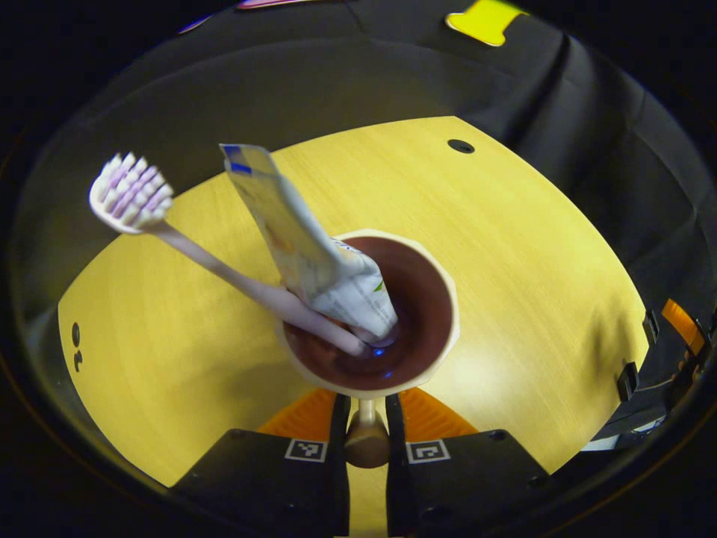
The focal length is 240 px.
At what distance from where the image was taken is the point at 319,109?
279mm

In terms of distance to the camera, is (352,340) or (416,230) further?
(416,230)

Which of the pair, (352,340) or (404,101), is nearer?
(352,340)

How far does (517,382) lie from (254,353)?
28.5 cm

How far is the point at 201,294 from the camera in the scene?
23.2 centimetres

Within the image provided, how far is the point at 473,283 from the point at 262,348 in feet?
0.78

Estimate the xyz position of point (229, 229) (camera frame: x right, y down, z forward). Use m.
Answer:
(-0.167, -0.058, 0.274)

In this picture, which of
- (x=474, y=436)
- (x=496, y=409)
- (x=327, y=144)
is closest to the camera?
(x=474, y=436)

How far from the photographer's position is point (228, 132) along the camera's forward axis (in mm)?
233

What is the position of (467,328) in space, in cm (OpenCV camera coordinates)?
(11.4, 7.1, 22.5)

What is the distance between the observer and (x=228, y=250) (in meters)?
0.26

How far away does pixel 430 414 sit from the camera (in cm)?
8.6

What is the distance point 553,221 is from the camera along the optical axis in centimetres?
31.0

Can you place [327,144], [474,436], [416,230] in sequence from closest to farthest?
[474,436] < [416,230] < [327,144]

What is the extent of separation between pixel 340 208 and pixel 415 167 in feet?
0.50

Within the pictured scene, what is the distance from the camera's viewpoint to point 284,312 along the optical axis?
83 millimetres

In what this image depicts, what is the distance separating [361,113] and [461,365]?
0.45m

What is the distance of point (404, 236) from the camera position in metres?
0.28

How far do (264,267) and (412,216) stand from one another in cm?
19.0

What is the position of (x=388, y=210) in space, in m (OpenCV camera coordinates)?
(0.038, -0.084, 0.293)

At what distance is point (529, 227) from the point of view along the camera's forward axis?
0.990 feet

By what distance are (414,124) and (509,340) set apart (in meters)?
0.48

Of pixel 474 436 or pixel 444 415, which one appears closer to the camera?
pixel 474 436
